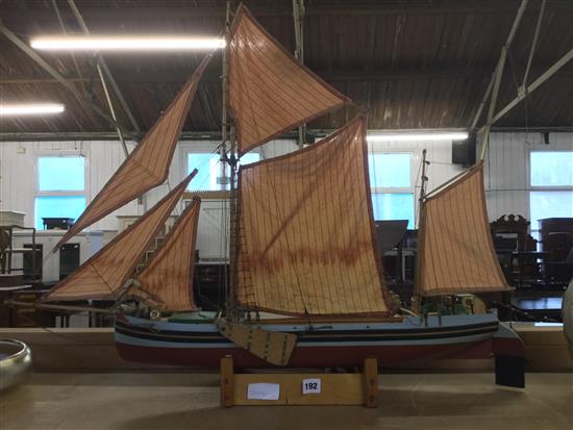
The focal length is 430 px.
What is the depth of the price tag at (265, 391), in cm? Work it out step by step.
Endpoints: (246, 391), (280, 391)
True span ≈ 11.8 cm
Span in the image = 280 - 246 = 34 px
Depth = focal length × true span / span in the image = 430 × 11.8 / 34 = 149.2 cm
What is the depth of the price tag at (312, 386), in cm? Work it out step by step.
Endpoints: (302, 386), (321, 386)
True span ≈ 6.9 cm
Span in the image = 321 - 302 = 19 px
Depth = focal length × true span / span in the image = 430 × 6.9 / 19 = 156.2 cm
